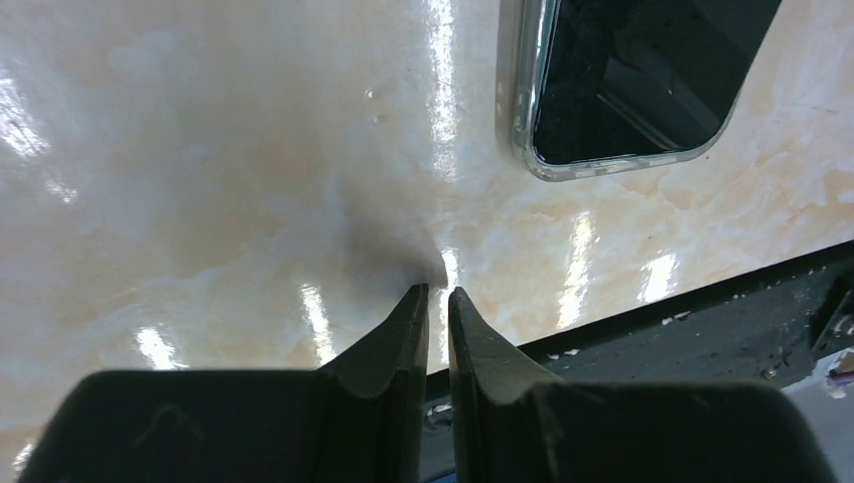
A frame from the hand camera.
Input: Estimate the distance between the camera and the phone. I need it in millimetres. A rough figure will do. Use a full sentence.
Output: From the look of it, the phone is 121 millimetres from the camera.
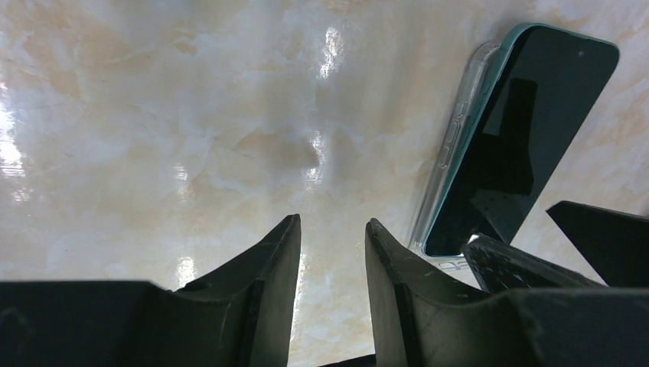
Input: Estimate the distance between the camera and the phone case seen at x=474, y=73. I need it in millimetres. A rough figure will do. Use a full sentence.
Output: From the look of it, the phone case seen at x=474, y=73 is 179 millimetres from the camera.
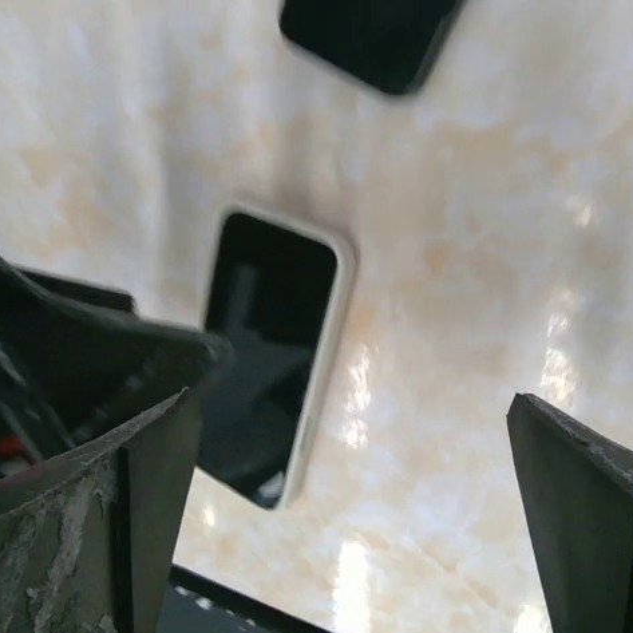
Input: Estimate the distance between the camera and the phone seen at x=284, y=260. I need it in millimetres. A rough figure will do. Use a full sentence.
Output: From the look of it, the phone seen at x=284, y=260 is 271 millimetres from the camera.
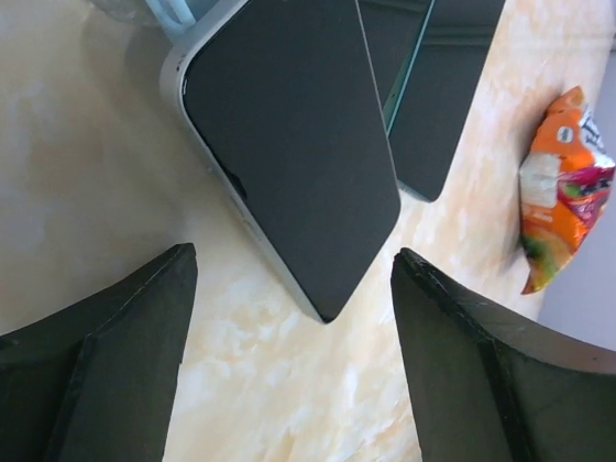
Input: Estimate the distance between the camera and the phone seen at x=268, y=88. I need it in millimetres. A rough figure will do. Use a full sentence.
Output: From the look of it, the phone seen at x=268, y=88 is 131 millimetres from the camera.
